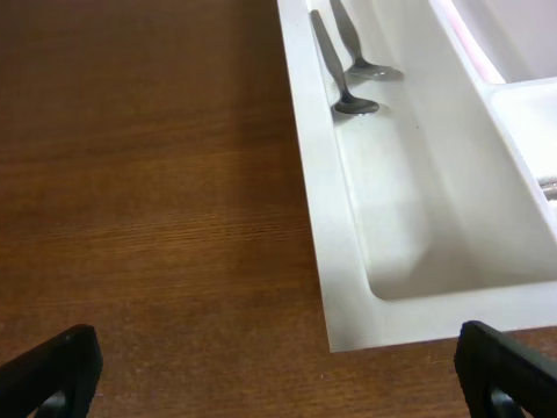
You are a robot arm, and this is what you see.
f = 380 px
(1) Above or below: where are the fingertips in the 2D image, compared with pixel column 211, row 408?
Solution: The fingertips appear above pixel column 211, row 408 in the 2D image.
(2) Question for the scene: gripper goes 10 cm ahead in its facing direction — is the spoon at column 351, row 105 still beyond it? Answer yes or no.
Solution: Yes.
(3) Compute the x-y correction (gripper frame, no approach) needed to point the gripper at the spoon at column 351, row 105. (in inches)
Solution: It's 1.8 in right and 1.0 in up in the gripper's frame.
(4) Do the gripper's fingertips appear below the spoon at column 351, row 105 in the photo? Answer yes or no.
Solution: Yes.
